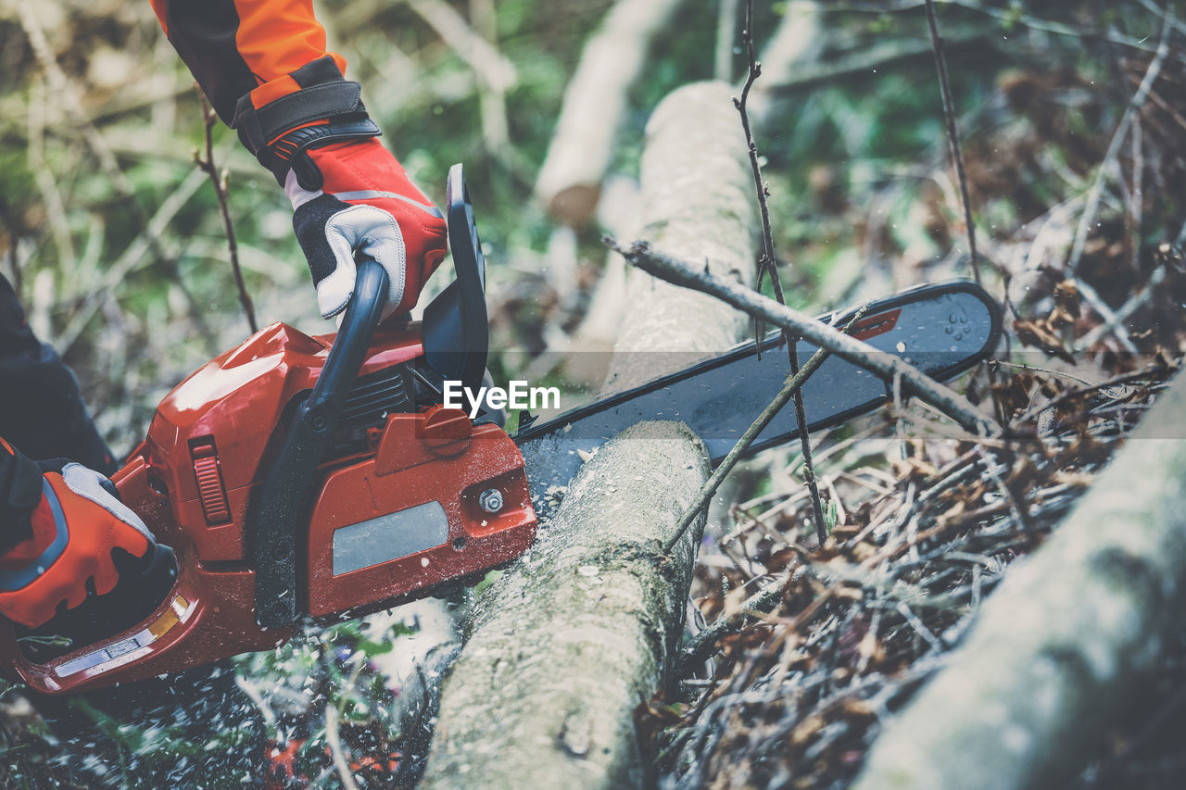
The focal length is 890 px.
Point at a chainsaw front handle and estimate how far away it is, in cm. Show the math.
Location: (308, 453)
Edges: (258, 620), (375, 261)
Size in the image = √((375 - 258)² + (620 - 261)²) = 378 px
True size ≈ 25.0 cm
Depth = focal length · true size / size in the image = 890 · 25.0 / 378 = 58.9 cm
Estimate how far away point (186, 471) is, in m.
0.596
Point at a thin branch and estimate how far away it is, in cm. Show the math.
Location: (810, 331)
Edges: (608, 239), (999, 427)
Size in the image = √((999 - 608)² + (427 - 239)²) = 434 px
True size ≈ 26.3 cm
Depth = focal length · true size / size in the image = 890 · 26.3 / 434 = 53.9 cm
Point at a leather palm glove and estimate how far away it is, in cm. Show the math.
Location: (343, 188)
Edges: (293, 74), (411, 307)
Size in the image = √((411 - 293)² + (307 - 74)²) = 261 px
True size ≈ 17.9 cm
Depth = focal length · true size / size in the image = 890 · 17.9 / 261 = 61.0 cm
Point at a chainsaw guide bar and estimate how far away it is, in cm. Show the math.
Location: (753, 383)
Edges: (525, 458), (999, 316)
Size in the image = √((999 - 525)² + (458 - 316)²) = 495 px
True size ≈ 39.3 cm
Depth = focal length · true size / size in the image = 890 · 39.3 / 495 = 70.7 cm
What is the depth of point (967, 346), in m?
0.714
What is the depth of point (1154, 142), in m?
0.989
